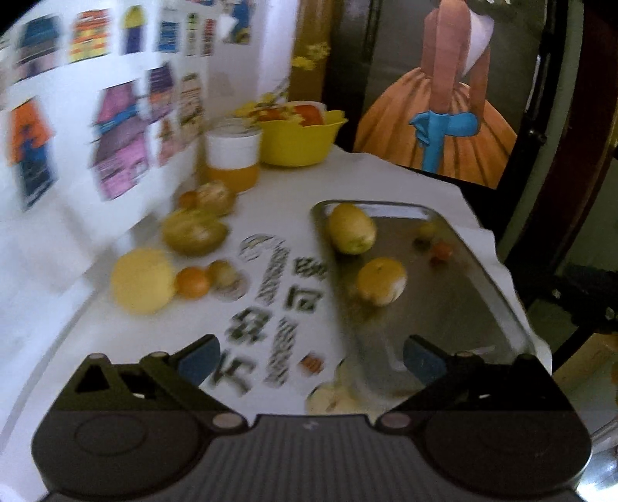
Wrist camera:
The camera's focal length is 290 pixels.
(1) In this photo, which way must the metal tray at <451, 304> travel vertically to reach the yellow bowl at <288, 143>: up or down?
A) down
B) up
Solution: B
(2) To be at the pale round fruit at <142, 274>, must the yellow bowl at <288, 143> go farther from the camera or closer to it?
A) closer
B) farther
Solution: A
(3) To be at the metal tray at <451, 304>, must the yellow bowl at <288, 143> go farther from the camera or closer to it?
A) farther
B) closer
Solution: B
(4) Which way, left or right, should the large yellow fruit at <352, 231> be dragged across the image to reach the pale round fruit at <142, 274>?
A) left
B) right
Solution: A
(5) In the picture, would the metal tray at <451, 304> be moved right or left to get to the large yellow fruit at <352, 231>?
A) left
B) right
Solution: A
